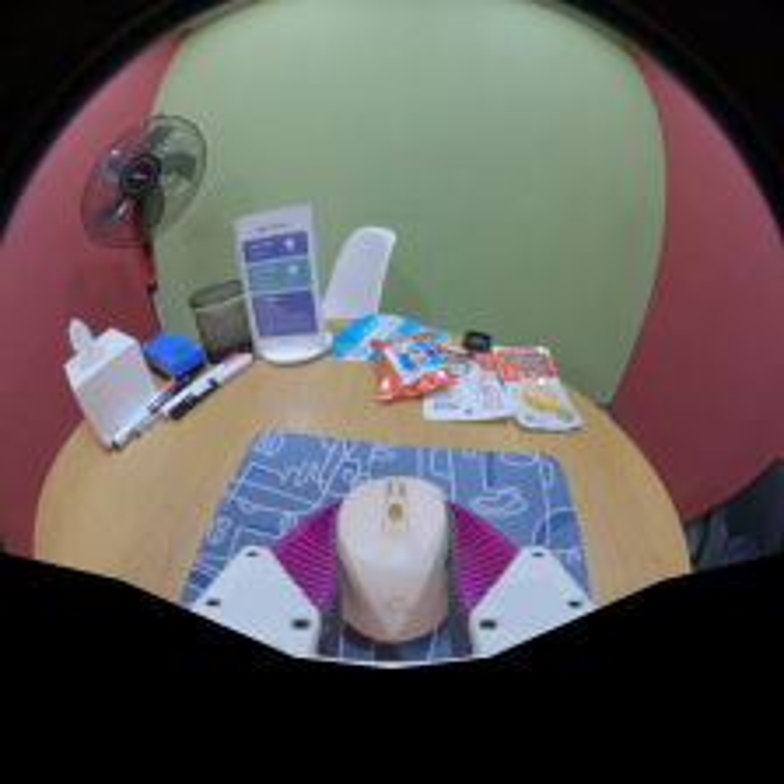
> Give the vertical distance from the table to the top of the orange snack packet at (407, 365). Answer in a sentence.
Its top is 32 millimeters up.
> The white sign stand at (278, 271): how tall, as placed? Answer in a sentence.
It's 188 millimeters tall.
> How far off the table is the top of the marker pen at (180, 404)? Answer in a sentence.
It reaches 16 millimeters.
